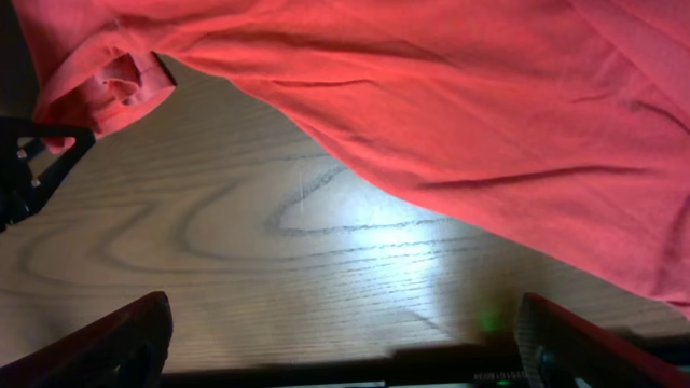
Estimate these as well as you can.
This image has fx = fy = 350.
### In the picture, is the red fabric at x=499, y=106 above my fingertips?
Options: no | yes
yes

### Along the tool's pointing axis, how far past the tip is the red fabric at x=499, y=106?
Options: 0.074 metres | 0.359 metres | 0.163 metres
0.163 metres

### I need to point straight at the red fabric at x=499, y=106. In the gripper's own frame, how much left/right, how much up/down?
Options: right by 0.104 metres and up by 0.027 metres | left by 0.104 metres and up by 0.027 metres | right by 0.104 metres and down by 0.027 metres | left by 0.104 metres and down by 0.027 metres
right by 0.104 metres and up by 0.027 metres

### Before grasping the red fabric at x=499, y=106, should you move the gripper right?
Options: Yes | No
Yes

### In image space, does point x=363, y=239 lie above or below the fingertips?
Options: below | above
above

